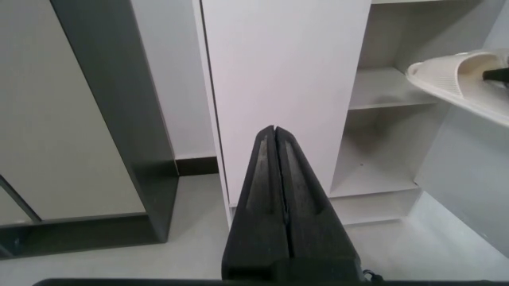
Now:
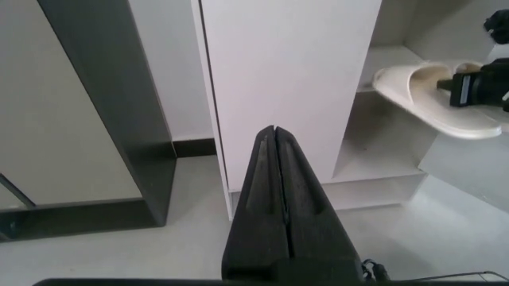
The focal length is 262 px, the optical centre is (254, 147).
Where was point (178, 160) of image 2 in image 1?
[180, 178]
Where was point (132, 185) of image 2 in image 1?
[136, 199]
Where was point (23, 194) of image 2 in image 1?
[30, 208]
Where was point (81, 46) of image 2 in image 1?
[96, 67]
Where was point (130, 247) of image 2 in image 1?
[131, 263]
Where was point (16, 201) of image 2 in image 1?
[23, 215]
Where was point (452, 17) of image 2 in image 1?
[434, 40]
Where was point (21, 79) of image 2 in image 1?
[40, 97]
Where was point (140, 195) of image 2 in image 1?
[143, 210]
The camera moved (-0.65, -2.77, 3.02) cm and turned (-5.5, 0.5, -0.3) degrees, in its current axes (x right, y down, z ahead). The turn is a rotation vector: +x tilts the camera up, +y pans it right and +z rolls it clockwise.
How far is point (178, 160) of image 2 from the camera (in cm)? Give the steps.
In image 1: (180, 178)
Lens distortion: small
Without the rotation = (180, 178) rotated by (5.5, -0.5, 0.3) degrees = (178, 152)
Parallax in y = 152 − 160 = -8 px, too small to triangulate
Estimated depth ≈ 105.3 cm
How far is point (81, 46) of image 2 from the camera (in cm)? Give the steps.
In image 1: (96, 67)
Lens distortion: small
Without the rotation = (96, 67) rotated by (5.5, -0.5, 0.3) degrees = (88, 37)
Parallax in y = 37 − 46 = -9 px, too small to triangulate
Estimated depth ≈ 47.9 cm
